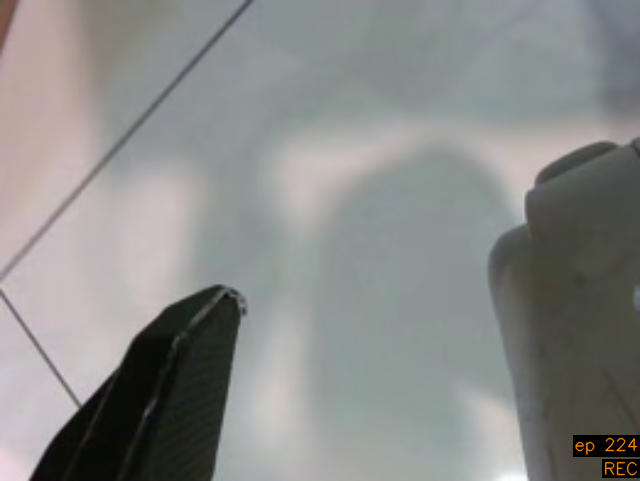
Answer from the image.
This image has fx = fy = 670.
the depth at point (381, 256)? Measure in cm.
51.6 cm
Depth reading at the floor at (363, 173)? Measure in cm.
52.0 cm
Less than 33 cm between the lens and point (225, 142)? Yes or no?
no
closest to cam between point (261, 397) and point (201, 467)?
point (201, 467)
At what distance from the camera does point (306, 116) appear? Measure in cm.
53.7 cm
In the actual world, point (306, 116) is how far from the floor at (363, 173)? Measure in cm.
6.6 cm
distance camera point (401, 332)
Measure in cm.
51.0 cm
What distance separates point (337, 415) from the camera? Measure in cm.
53.3 cm
